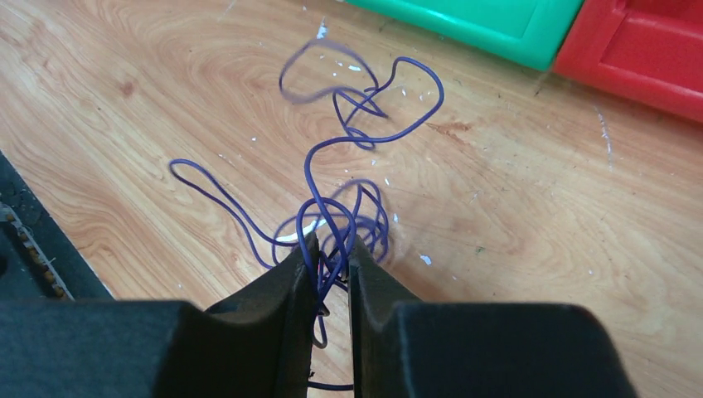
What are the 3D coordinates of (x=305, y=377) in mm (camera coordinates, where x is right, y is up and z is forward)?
(-12, -51, 100)

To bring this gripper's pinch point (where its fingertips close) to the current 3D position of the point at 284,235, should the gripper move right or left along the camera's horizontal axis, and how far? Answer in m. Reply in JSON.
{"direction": "left", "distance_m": 0.031}

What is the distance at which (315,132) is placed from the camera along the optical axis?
0.218 m

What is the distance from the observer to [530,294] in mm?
157

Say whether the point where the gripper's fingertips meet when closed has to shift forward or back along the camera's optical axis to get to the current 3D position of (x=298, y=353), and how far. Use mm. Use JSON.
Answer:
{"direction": "back", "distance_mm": 64}

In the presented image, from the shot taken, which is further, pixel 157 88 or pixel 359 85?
pixel 157 88

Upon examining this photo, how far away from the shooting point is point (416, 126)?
0.647ft

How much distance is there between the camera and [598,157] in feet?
0.536

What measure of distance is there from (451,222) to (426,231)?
13 mm

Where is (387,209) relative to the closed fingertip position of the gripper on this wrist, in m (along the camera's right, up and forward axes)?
(0.027, 0.013, 0.040)

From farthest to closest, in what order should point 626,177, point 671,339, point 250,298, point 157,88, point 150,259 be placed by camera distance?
point 157,88 → point 150,259 → point 626,177 → point 671,339 → point 250,298

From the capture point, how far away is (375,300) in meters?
0.079

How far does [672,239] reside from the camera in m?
0.146

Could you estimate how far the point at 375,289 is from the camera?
3.42 inches

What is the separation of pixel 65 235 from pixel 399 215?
0.274 m

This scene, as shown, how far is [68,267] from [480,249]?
30.2 centimetres

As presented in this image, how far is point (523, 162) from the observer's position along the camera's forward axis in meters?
0.174

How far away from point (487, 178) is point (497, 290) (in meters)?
0.054

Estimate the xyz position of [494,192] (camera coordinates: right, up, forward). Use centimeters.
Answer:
(7.2, 0.2, 17.4)

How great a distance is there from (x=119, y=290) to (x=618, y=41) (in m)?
0.298

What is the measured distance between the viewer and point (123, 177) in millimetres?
263

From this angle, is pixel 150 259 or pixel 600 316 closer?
pixel 600 316

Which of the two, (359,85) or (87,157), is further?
(87,157)

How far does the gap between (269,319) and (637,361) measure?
6.12 inches

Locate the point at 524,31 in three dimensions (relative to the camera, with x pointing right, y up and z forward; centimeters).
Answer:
(7.6, 7.1, 15.2)

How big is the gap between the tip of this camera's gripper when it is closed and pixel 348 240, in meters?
0.016

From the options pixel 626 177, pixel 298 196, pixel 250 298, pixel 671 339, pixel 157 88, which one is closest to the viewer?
pixel 250 298
